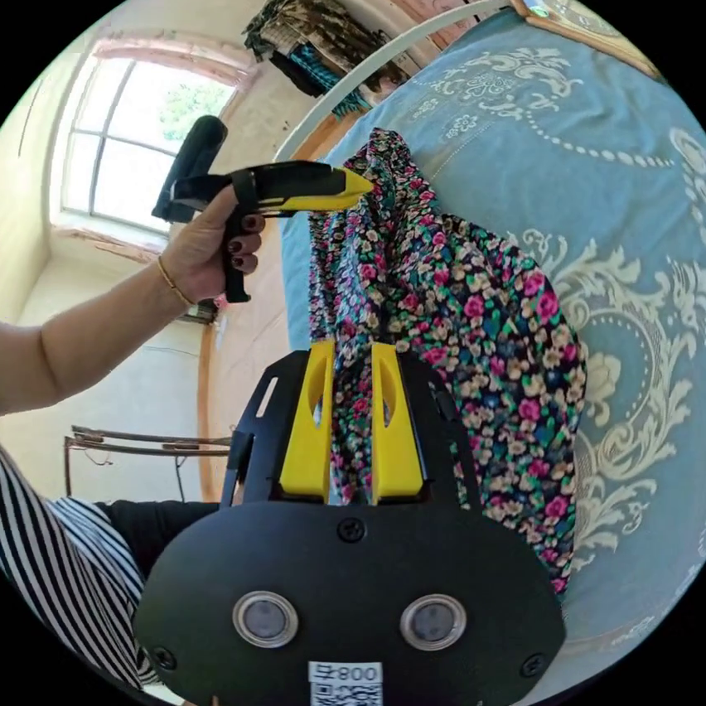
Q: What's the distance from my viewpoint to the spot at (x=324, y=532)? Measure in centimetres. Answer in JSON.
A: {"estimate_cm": 4.3}
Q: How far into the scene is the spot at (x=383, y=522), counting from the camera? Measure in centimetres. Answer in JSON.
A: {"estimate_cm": 4.6}
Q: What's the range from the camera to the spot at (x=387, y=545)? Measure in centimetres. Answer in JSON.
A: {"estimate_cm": 4.1}
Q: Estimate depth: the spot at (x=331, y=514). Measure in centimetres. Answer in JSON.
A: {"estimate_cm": 4.7}
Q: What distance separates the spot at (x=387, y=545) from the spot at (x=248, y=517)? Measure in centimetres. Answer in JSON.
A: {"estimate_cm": 3.3}
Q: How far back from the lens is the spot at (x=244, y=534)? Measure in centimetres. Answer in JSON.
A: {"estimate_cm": 4.0}
